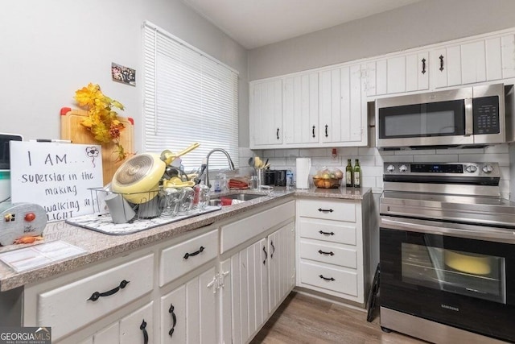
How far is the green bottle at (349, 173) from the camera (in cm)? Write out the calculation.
Edges: (349, 159), (349, 187)
True size ≈ 28.5 cm
Apparent size = 187 − 159 = 28 px
Focal length ≈ 240 px
Depth = focal length × true size / apparent size = 240 × 28.5 / 28 = 244.3 cm
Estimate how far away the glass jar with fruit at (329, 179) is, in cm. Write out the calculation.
Edges: (312, 177), (342, 177)
True size ≈ 29.4 cm
Apparent size = 342 − 312 = 30 px
Depth = focal length × true size / apparent size = 240 × 29.4 / 30 = 235.2 cm
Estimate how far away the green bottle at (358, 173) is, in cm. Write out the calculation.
Edges: (357, 158), (357, 187)
True size ≈ 28.5 cm
Apparent size = 187 − 158 = 29 px
Depth = focal length × true size / apparent size = 240 × 28.5 / 29 = 235.9 cm
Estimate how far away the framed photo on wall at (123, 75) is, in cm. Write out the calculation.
Edges: (111, 70), (135, 78)
True size ≈ 16.6 cm
Apparent size = √((135 − 111)² + (78 − 70)²) = 25 px
Depth = focal length × true size / apparent size = 240 × 16.6 / 25 = 159.4 cm
